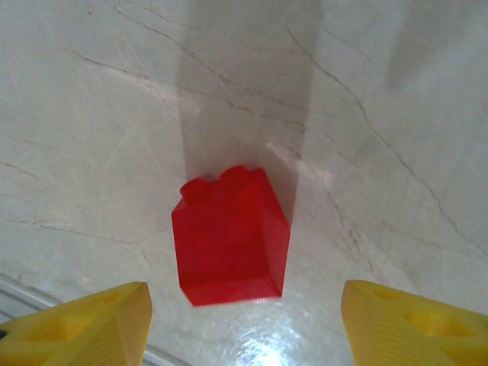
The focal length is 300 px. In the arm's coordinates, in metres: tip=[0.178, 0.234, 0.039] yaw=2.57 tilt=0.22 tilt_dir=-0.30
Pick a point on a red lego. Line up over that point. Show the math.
Red lego: pixel (231, 228)
Where the gripper would land: (245, 297)
Offset right in the picture ≈ -0.007 m
Offset up in the picture ≈ 0.020 m
Picture right, in the arm's axes = (cos(yaw), sin(yaw)) = (cos(2.57), sin(2.57)) = (-0.841, 0.541)
Picture up, in the arm's axes = (-sin(yaw), cos(yaw)) = (-0.541, -0.841)
Move = offset right × picture right + offset up × picture up = -0.007 × (-0.841, 0.541) + 0.020 × (-0.541, -0.841) = (-0.005, -0.021) m
Target = tip + move = (0.178, 0.234) + (-0.005, -0.021) = (0.173, 0.213) m
Distance to move = √((-0.005)² + (-0.021)²) = 0.022 m
Lined up already (within 0.02 m)? 0.022 ≥ 0.02, so no
